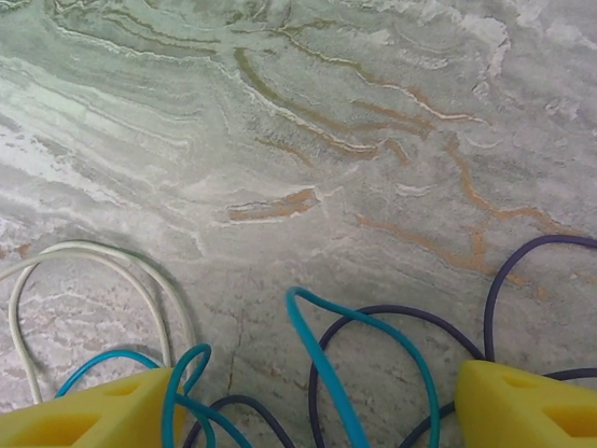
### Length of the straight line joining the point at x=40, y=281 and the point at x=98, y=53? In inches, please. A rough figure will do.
~3 inches.

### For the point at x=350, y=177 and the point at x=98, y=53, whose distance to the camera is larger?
The point at x=98, y=53.

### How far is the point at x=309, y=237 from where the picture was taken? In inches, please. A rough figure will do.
~4 inches.

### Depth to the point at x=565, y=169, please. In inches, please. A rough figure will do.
~4 inches.

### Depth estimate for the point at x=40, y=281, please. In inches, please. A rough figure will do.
~5 inches.

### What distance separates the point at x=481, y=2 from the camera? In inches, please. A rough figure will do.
~4 inches.

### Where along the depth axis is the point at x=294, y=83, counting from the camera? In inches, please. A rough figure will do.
~5 inches.

